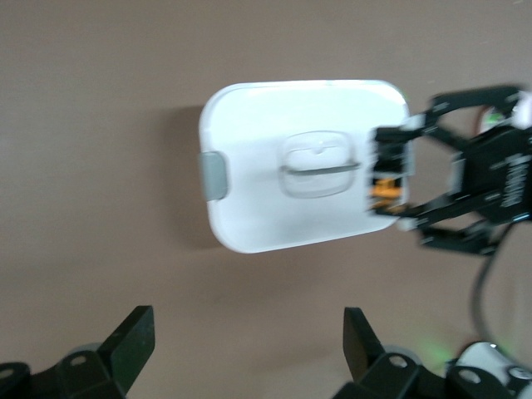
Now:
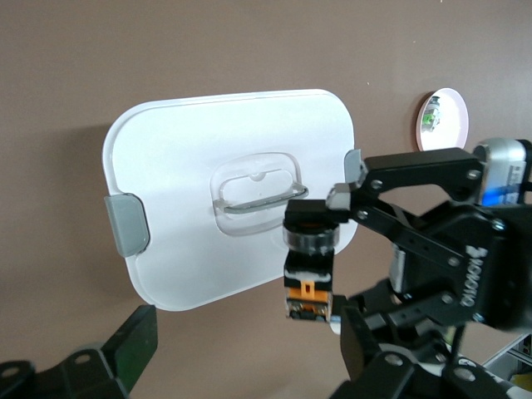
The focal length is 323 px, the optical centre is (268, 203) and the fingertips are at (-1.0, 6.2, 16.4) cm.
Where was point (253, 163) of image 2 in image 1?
[315, 139]
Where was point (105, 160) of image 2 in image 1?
[201, 126]
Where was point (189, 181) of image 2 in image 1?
[264, 147]
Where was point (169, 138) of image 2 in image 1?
[251, 111]
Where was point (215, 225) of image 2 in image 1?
[281, 186]
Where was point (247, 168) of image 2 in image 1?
[309, 142]
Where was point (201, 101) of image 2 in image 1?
[280, 85]
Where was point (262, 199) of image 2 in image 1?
[321, 169]
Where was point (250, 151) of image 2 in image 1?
[314, 128]
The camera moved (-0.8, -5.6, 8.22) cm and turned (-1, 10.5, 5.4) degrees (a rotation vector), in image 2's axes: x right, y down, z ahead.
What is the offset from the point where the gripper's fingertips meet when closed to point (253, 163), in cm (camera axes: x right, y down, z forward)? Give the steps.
Match in image 1: (315, 139)
Lens distortion: small
Without the rotation = (315, 139) rotated by (1, -10.5, -5.4) degrees = (249, 132)
Shift in y = 132 − 163 = -31 px
Pixels from centre = 132 − 203 = -71 px
Depth = (focal length × move down − pixels from centre × move ahead) / shift = (323 × (-5.6) − (-71) × 8.22) / (-31) = (-1808.8 − (-583.62)) / (-31) = -1225.18 / (-31) = 39.5 cm
Right of the camera = (x − centre x) × depth / focal length = (253 − 268) × 39.5 / 323 = -1.8 cm
Down from the camera = (y − centre y) × depth / focal length = (163 − 203) × 39.5 / 323 = -4.9 cm
From the fingertips = (right, down, depth) − fingertips = (-1.8, -4.9, 39.5) − (-1.0, 6.2, 16.4) = (-0.8, -11.1, 23.1) cm
Would the fingertips close on that exact spot? no
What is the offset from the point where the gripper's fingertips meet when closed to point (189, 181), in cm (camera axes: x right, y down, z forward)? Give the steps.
Match in image 1: (264, 147)
Lens distortion: small
Without the rotation = (264, 147) rotated by (1, -10.5, -5.4) degrees = (198, 143)
Shift in y = 143 − 181 = -38 px
Pixels from centre = 143 − 203 = -60 px
Depth = (focal length × move down − pixels from centre × move ahead) / shift = (323 × (-5.6) − (-60) × 8.22) / (-38) = (-1808.8 − (-493.2)) / (-38) = -1315.6 / (-38) = 34.6 cm
Right of the camera = (x − centre x) × depth / focal length = (189 − 268) × 34.6 / 323 = -8.5 cm
Down from the camera = (y − centre y) × depth / focal length = (181 − 203) × 34.6 / 323 = -2.4 cm
From the fingertips = (right, down, depth) − fingertips = (-8.5, -2.4, 34.6) − (-1.0, 6.2, 16.4) = (-7.5, -8.6, 18.2) cm
Would the fingertips close on that exact spot? no
